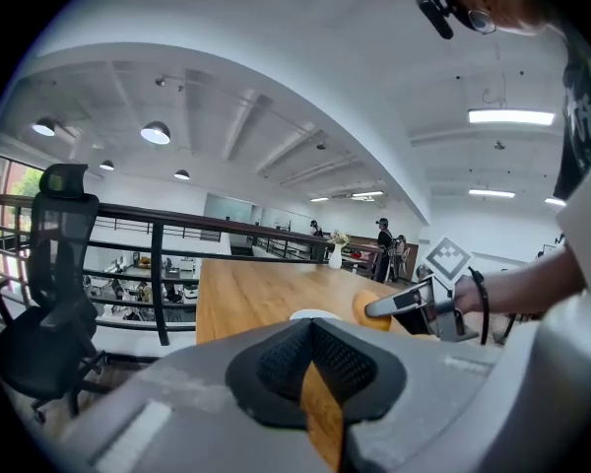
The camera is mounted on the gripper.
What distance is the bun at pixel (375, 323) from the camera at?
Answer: The bun at pixel (375, 323) sits about 0.207 meters away.
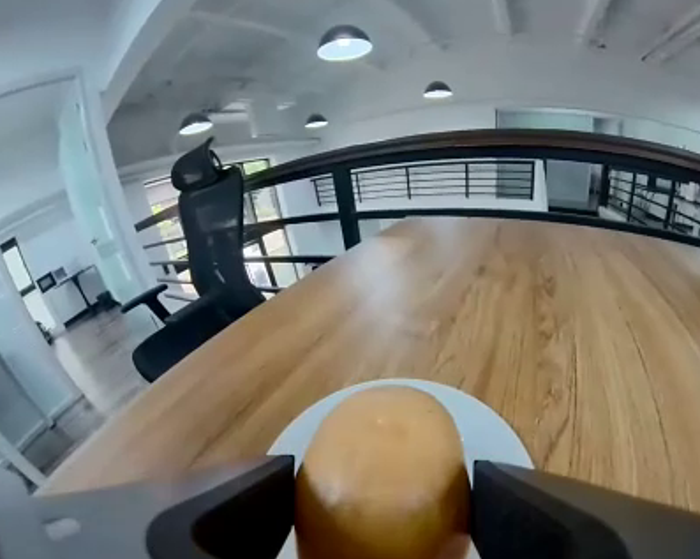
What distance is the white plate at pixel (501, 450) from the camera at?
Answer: The white plate at pixel (501, 450) sits about 0.115 meters away.
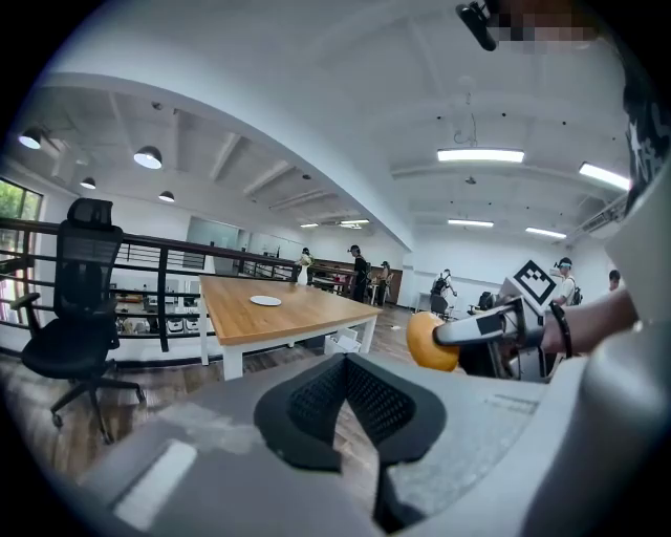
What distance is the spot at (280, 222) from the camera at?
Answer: The spot at (280, 222) sits about 6.755 meters away.
